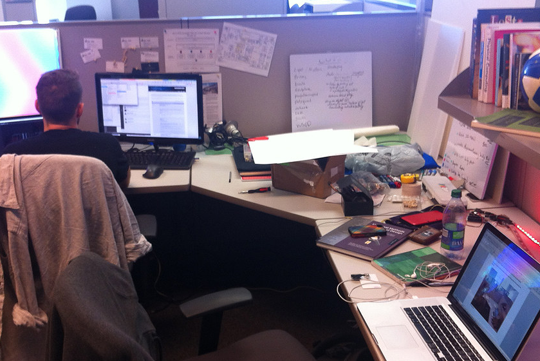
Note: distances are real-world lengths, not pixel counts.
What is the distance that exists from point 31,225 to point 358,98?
1691 mm

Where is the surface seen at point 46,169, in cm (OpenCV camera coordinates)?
(-63, -3, 156)

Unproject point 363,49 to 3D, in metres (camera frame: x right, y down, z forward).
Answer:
(0.46, -0.64, 2.72)

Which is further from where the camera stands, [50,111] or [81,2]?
[81,2]

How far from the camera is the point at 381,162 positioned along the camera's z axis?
7.43ft

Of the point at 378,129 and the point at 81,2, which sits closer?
the point at 378,129

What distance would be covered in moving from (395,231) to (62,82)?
131 centimetres

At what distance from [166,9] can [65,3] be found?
114 inches

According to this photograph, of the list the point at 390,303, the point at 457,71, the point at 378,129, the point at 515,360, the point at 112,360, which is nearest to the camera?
the point at 112,360

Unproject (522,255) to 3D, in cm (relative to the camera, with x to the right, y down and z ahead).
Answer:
(51, 15, 115)

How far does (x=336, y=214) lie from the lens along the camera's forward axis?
192cm

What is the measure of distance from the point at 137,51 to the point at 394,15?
1246mm

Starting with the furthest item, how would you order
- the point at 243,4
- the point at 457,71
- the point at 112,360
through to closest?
1. the point at 243,4
2. the point at 457,71
3. the point at 112,360

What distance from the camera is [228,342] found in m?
2.37

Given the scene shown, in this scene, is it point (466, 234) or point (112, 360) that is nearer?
point (112, 360)

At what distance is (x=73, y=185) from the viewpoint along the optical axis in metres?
1.60

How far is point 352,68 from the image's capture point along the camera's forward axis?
272 cm

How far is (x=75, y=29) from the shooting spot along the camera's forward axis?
2.59 meters

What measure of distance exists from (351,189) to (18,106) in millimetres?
1663

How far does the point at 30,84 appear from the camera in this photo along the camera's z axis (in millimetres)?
2608

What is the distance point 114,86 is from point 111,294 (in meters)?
1.59

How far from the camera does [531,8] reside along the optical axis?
1691mm

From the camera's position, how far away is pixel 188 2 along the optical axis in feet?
12.6
